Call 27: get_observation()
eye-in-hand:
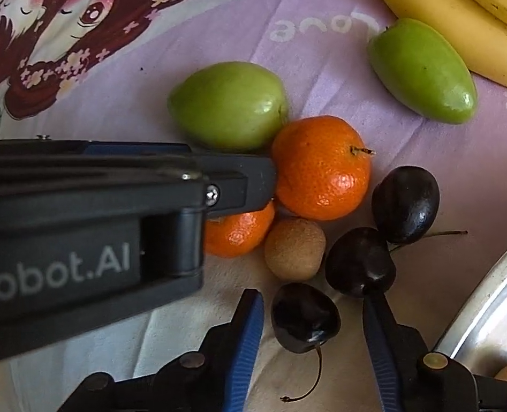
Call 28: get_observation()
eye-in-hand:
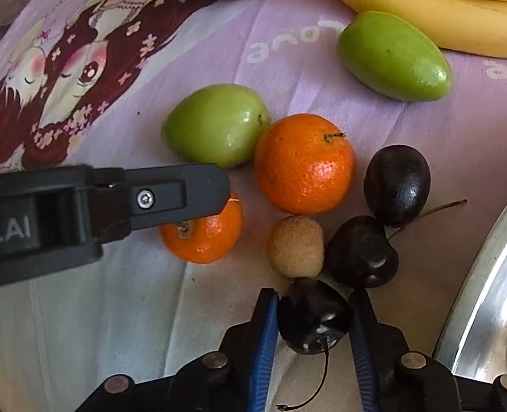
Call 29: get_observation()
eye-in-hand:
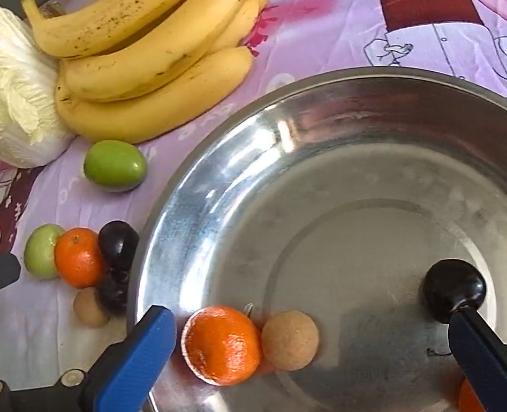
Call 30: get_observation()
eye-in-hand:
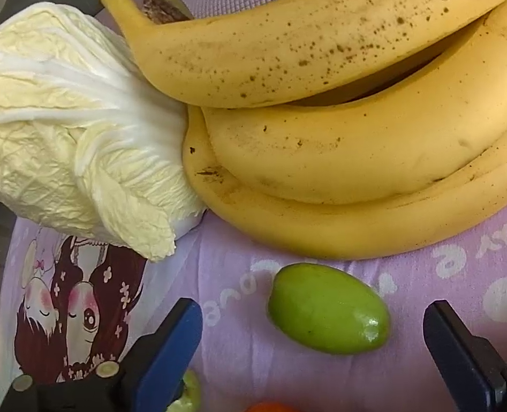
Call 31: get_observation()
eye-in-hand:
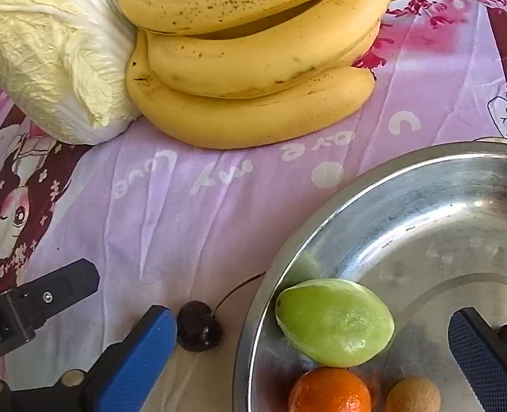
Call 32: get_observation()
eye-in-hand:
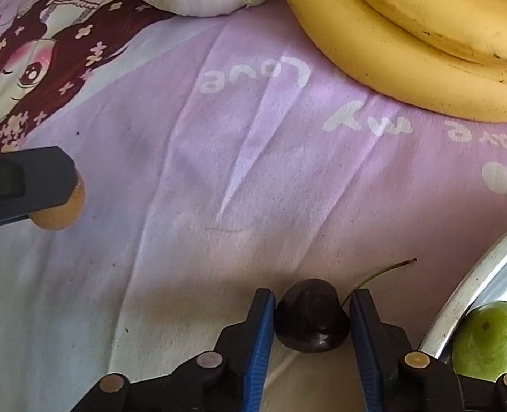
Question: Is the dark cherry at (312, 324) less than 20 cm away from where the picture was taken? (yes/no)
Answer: yes

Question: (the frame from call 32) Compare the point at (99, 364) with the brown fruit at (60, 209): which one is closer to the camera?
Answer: brown fruit at (60, 209)

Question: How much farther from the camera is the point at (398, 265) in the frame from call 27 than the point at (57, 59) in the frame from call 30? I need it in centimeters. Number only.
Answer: 3

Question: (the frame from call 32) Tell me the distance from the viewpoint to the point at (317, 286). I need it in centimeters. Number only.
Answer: 12

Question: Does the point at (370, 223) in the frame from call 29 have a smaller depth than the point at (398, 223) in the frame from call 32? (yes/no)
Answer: no

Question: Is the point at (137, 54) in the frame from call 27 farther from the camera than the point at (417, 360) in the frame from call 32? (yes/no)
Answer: yes

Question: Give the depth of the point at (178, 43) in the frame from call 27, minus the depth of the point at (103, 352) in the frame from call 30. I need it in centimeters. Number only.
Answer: -7

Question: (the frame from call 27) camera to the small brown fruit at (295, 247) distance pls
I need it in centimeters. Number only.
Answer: 12

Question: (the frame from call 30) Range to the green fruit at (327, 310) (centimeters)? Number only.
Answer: 12

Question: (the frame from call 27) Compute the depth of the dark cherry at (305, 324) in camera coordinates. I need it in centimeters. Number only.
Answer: 11

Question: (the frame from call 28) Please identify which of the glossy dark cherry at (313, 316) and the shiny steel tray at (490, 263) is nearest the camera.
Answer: shiny steel tray

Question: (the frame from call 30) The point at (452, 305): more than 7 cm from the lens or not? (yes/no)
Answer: yes

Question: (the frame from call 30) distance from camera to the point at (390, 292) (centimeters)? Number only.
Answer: 14

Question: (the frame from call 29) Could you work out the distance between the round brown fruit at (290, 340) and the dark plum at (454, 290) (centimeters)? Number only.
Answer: 7

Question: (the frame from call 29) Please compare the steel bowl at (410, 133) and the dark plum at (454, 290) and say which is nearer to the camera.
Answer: dark plum

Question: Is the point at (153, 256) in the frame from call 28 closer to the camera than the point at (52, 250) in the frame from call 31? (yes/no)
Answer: yes

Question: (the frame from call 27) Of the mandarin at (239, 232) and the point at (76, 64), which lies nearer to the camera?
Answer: mandarin at (239, 232)

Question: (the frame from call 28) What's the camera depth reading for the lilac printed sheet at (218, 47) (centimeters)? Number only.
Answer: 18

